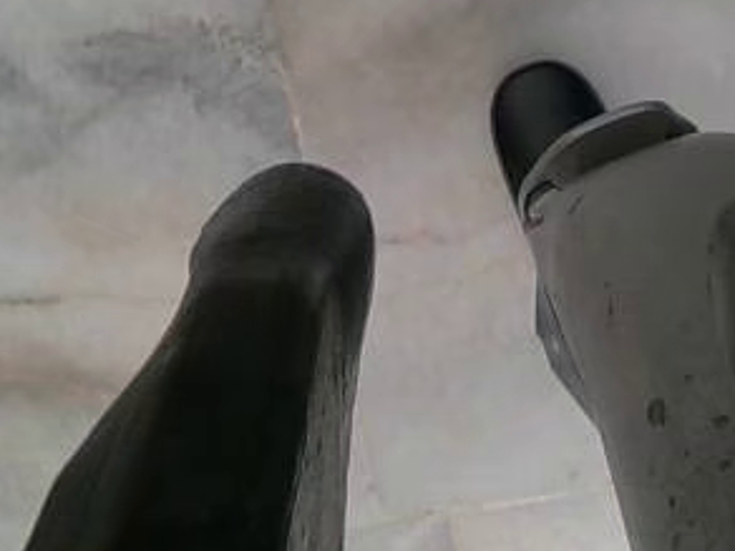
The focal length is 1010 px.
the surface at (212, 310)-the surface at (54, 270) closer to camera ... The surface at (212, 310).
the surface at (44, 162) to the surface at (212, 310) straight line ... 58.2cm.
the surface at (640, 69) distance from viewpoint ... 56.1cm.
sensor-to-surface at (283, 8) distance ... 57.7cm.
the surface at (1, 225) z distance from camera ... 63.8cm.
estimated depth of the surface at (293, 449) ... 6.5cm.
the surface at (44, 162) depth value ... 62.2cm.
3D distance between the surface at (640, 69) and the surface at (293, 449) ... 53.7cm.
